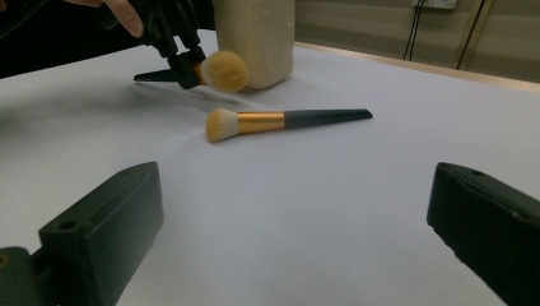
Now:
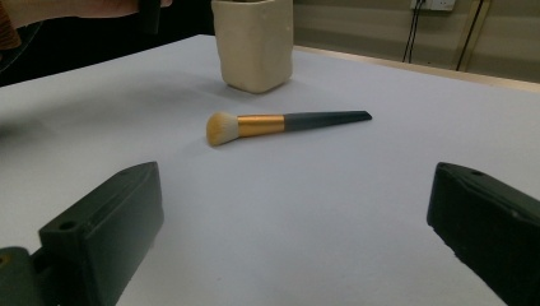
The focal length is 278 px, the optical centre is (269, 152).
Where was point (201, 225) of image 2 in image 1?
[200, 222]
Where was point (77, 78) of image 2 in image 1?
[75, 72]
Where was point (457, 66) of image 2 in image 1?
[458, 65]
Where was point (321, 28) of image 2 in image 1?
[322, 25]
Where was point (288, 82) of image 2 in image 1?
[288, 78]
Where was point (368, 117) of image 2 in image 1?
[369, 116]
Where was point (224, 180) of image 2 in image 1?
[223, 177]
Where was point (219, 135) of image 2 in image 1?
[219, 132]
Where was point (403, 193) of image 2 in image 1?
[403, 192]
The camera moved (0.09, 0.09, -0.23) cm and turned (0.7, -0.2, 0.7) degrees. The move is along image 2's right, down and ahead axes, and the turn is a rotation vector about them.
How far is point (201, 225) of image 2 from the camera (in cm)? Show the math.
Match in image 1: (200, 222)
Lens distortion: small
With the camera's turn undone = (200, 222) rotated by (-0.7, 0.2, -0.7) degrees = (202, 226)
Parallax in x = 202 - 201 = 1 px, too small to triangulate
Depth ≈ 19.2 cm
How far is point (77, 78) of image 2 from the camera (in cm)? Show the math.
Match in image 1: (75, 72)
Lens distortion: small
With the camera's turn undone = (75, 72) rotated by (-0.7, 0.2, -0.7) degrees = (76, 78)
Parallax in x = 76 - 77 = -1 px, too small to triangulate
Depth ≈ 46.1 cm
